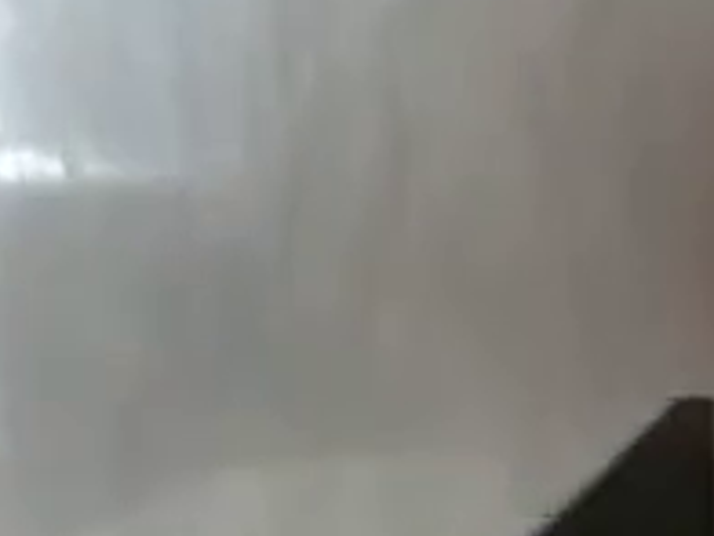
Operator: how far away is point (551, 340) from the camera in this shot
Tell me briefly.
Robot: It's about 16 centimetres away.
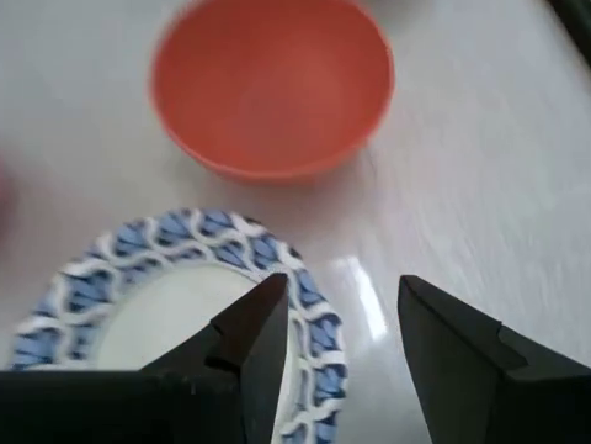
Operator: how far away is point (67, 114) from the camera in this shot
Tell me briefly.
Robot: It's about 36 centimetres away.
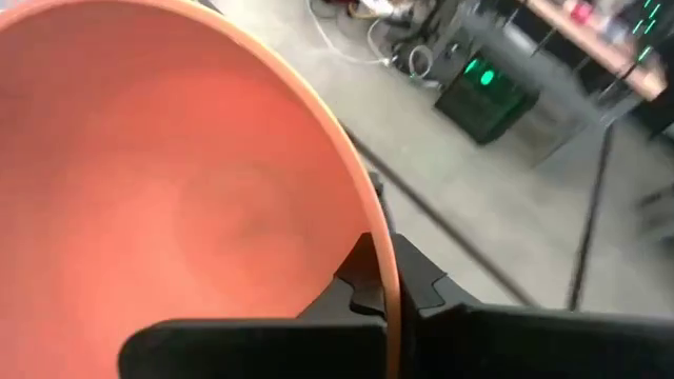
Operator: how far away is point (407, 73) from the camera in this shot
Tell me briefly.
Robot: It's about 246 centimetres away.
